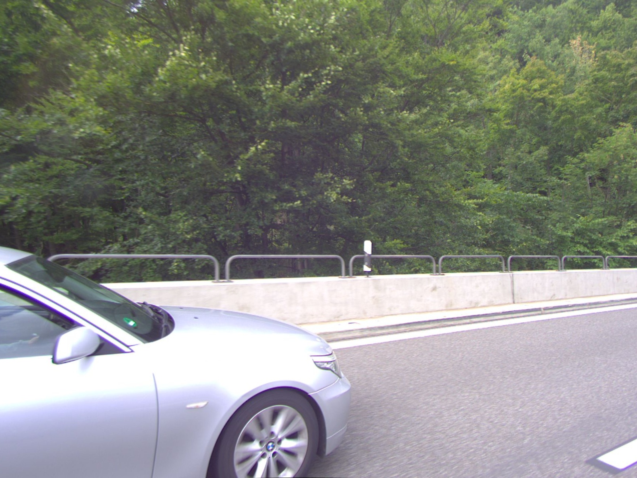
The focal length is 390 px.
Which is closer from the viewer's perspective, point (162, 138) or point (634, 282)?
point (162, 138)

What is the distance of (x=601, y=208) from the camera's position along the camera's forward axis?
68.4 ft

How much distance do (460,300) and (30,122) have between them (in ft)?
31.8

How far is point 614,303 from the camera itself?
10.2 m

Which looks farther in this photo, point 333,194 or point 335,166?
point 335,166

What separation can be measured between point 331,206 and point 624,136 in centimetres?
1605

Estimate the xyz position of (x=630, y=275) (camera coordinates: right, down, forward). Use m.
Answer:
(9.86, 1.12, 12.78)

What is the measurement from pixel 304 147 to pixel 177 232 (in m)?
3.43

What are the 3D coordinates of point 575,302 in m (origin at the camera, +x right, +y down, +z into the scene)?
(6.28, 1.50, 9.84)

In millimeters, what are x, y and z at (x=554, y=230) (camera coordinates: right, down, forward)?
(10660, -372, 18123)

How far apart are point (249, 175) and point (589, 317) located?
790 centimetres

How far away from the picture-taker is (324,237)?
48.0ft

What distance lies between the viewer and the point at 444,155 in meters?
20.1

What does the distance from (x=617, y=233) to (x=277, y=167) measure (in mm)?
18212

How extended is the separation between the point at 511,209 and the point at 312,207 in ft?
42.1

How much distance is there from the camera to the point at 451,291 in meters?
8.50

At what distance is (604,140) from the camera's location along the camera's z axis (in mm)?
18374

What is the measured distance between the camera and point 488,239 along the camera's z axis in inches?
766

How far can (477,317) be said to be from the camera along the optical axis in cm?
783

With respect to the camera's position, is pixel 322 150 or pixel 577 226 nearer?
pixel 322 150

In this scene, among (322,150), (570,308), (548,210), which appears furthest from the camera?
(548,210)

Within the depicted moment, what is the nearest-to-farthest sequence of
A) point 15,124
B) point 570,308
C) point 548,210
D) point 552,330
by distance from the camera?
point 552,330 → point 15,124 → point 570,308 → point 548,210

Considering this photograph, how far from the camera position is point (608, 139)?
18.3 meters
